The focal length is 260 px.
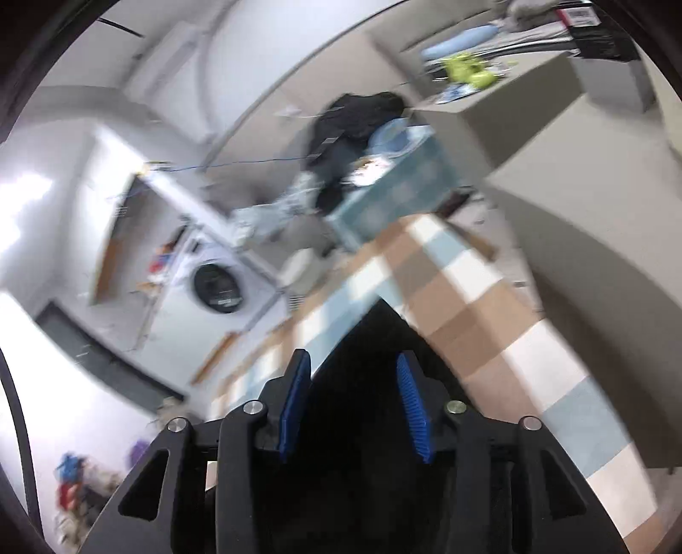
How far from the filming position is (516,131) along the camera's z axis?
427mm

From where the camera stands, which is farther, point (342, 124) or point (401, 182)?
point (342, 124)

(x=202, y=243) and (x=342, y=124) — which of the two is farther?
(x=202, y=243)

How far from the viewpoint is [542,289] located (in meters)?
0.28

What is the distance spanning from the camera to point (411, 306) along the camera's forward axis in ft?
0.95

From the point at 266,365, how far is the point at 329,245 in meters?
1.28

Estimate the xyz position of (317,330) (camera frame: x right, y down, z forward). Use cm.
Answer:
(-5.4, 5.9, 41.1)

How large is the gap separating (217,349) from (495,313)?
2681mm

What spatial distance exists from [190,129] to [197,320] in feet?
5.95

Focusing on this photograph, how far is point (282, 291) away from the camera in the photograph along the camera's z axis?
206.4 centimetres

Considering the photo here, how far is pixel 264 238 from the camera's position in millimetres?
1587

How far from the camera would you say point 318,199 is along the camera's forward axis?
1.04 m

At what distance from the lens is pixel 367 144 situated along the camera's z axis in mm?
1137

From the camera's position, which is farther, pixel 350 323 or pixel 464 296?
pixel 350 323

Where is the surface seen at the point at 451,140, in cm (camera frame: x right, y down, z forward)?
(29.5, -45.2, 63.4)

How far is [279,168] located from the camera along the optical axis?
2.03 metres

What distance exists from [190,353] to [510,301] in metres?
2.90

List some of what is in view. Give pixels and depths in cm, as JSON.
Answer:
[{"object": "washing machine", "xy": [215, 288], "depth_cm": 196.1}, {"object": "checked tabletop", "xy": [490, 324], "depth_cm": 20.2}]
